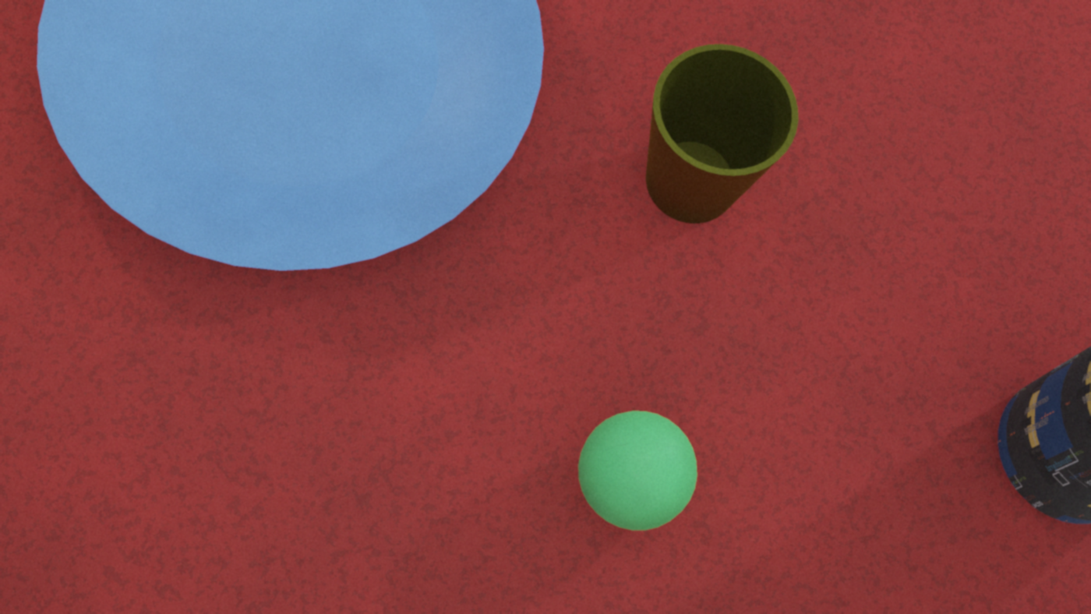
How much jaw opening does the ball require? Report lengths in millimeters. A rough figure will do. Approximately 51mm
would the cup be more than 100mm across Nope
In the actual world, the ball at (637, 470) is how far from the cup at (716, 129)? Report lengths in millimeters. A rough figure will do. Approximately 192mm
Let me know the depth of the cup. Report lengths in millimeters. A rough figure will do. Approximately 645mm
